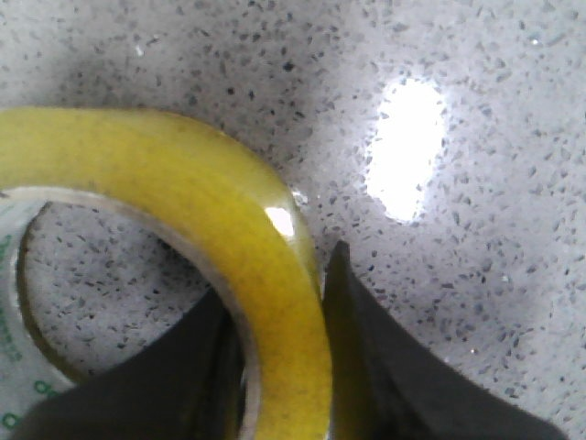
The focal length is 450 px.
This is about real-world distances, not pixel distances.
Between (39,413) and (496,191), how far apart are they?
4.70 inches

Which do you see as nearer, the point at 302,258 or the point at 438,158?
the point at 302,258

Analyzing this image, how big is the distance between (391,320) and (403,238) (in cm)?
4.5

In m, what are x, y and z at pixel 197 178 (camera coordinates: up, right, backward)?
(0.004, -0.019, -0.087)

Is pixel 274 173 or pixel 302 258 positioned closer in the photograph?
pixel 302 258

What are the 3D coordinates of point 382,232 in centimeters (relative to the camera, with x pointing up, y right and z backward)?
(-1.0, 2.6, -13.4)

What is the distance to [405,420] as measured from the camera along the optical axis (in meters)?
0.063

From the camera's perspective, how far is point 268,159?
13.3cm

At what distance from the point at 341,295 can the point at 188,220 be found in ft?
0.135

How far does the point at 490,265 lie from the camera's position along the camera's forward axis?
0.133 metres

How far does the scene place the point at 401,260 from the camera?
135 millimetres

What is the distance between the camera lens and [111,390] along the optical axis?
0.065 metres

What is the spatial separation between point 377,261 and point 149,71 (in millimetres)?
88

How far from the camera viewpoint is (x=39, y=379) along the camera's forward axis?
14.1cm

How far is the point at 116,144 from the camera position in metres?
0.085

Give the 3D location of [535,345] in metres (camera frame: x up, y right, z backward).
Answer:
(-0.044, 0.073, -0.136)

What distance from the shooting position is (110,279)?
5.64 inches

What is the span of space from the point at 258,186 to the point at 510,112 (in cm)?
7.5

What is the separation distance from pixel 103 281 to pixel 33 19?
81 millimetres

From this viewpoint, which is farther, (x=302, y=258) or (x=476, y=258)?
(x=476, y=258)

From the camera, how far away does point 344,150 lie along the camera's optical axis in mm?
131
